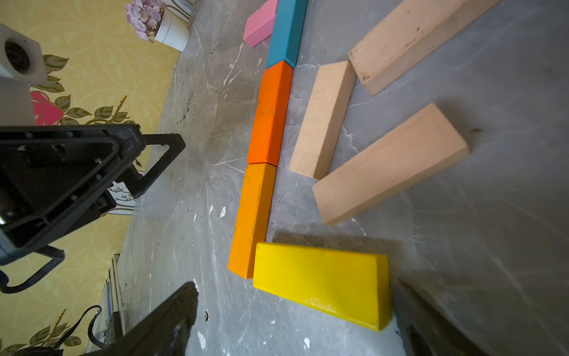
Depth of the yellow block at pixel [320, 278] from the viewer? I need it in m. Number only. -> 0.112
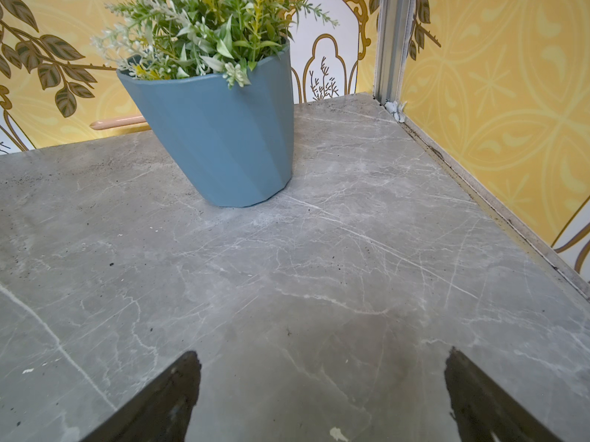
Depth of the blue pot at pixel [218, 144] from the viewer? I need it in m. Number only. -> 0.212
